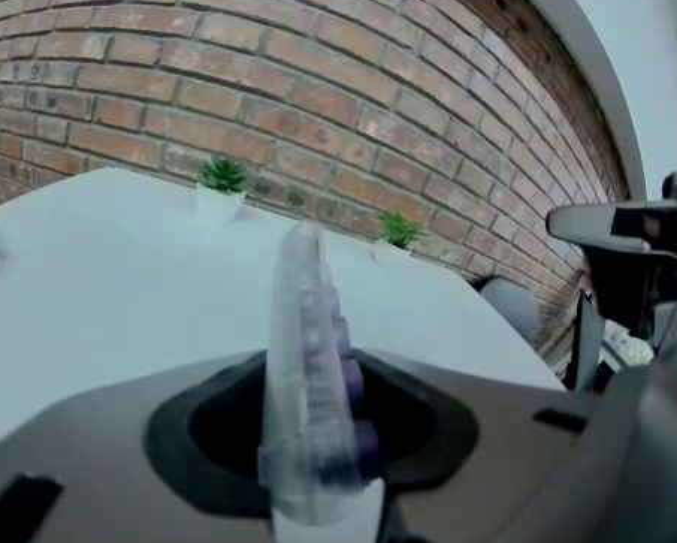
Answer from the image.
1. Depth estimate for the spot at (x=311, y=108), please. Use inches. Answer in JSON.
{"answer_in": 11.9}
2. Depth estimate for the spot at (x=389, y=343), please. Use inches. Answer in JSON.
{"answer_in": 9.2}
3. Depth estimate for the spot at (x=432, y=270), please. Use inches. Answer in JSON.
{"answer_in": 19.2}
4. Depth estimate for the spot at (x=223, y=226), please. Use inches. Answer in JSON.
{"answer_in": 10.8}
5. Depth estimate for the spot at (x=502, y=337), please. Use inches. Answer in JSON.
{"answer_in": 14.0}
6. Depth estimate for the spot at (x=440, y=331), please. Use inches. Answer in JSON.
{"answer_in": 11.5}
